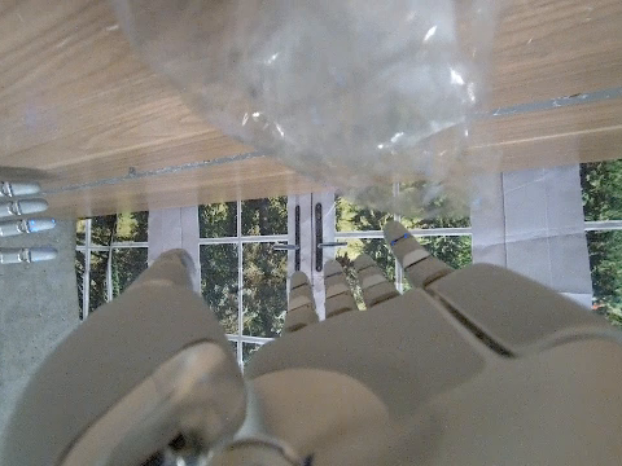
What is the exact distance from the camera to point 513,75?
0.196 metres

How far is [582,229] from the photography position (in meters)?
0.450

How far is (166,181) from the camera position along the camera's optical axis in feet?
1.413

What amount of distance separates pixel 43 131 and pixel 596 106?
0.465 metres

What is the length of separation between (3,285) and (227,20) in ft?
3.135

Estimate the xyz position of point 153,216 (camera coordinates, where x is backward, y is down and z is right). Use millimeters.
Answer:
(-726, -38, -407)

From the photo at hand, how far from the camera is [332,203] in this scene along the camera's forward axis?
22.43 inches

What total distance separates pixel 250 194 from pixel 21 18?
0.441 m

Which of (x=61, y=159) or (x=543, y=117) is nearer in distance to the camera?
(x=543, y=117)

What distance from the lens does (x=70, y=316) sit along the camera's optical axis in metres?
0.812

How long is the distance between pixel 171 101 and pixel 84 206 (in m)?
0.585

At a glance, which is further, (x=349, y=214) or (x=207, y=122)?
(x=349, y=214)

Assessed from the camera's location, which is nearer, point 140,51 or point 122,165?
point 140,51

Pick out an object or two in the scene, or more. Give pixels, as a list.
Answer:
- plastic wrap (319, 78)

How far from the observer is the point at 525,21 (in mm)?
147

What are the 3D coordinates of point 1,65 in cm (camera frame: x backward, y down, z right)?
(-15.3, -8.4, -17.0)

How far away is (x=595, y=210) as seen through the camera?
448 millimetres

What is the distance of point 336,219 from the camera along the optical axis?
0.566 m
